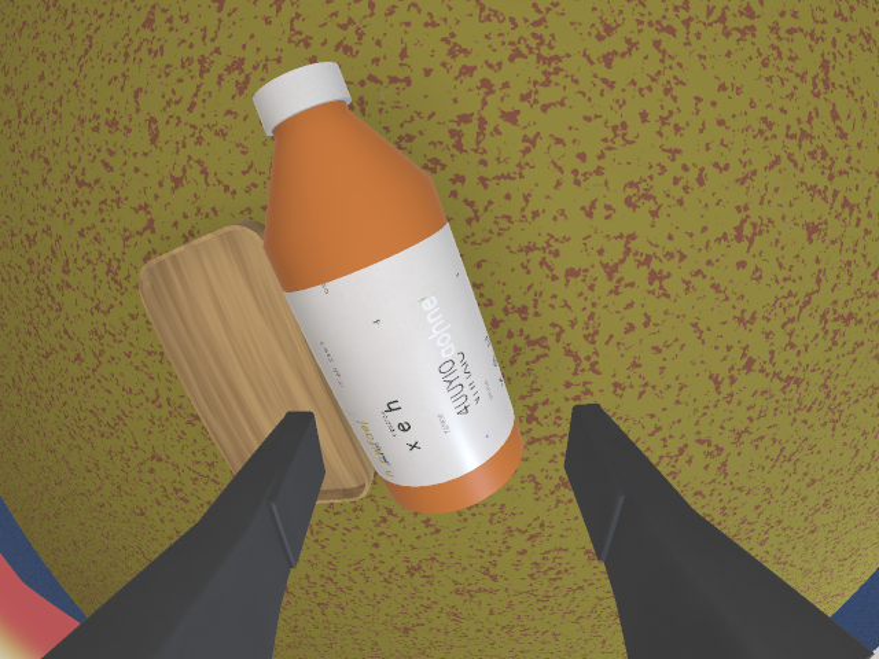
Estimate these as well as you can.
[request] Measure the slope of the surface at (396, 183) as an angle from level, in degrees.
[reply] 59 deg
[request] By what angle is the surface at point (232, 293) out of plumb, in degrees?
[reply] 90 deg
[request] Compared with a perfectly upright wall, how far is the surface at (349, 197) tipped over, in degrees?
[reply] 53 deg
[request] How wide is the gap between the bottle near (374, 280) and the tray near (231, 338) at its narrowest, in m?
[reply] 0.019 metres
